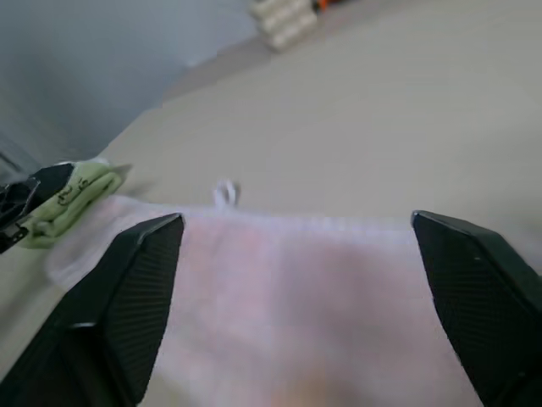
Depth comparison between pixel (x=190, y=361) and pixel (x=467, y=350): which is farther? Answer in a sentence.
The more distant is pixel (x=190, y=361).
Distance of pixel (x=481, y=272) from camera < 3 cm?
No.
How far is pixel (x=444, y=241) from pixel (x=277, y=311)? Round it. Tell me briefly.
12 cm
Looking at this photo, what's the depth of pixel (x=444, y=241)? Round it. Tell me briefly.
Maybe 8 cm.
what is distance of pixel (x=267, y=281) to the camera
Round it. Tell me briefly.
Somewhere near 20 cm.
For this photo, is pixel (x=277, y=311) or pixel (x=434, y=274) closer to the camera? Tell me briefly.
Going with pixel (x=434, y=274).
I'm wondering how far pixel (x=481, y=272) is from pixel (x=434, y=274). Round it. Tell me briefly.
approx 2 cm
